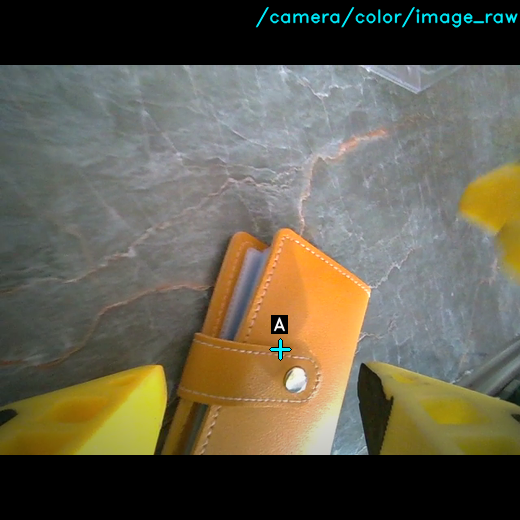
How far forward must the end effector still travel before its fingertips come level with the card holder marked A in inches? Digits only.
0.9

